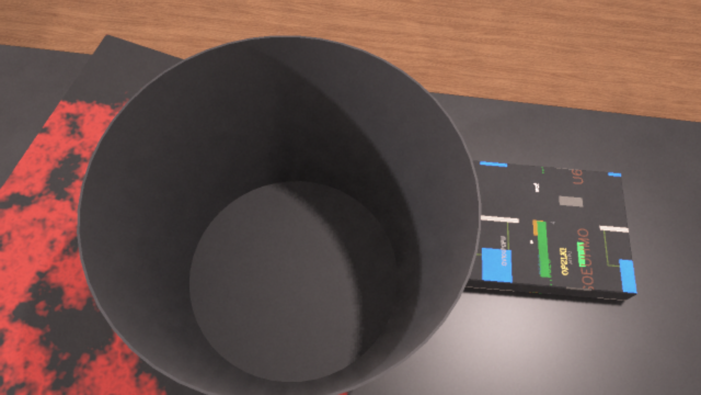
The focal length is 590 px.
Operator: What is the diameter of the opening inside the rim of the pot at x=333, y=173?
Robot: 19.3 centimeters
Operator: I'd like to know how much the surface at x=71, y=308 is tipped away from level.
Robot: 0°
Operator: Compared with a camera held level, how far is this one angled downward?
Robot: 65°
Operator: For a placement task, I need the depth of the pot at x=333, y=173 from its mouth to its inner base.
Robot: 13.2 centimeters
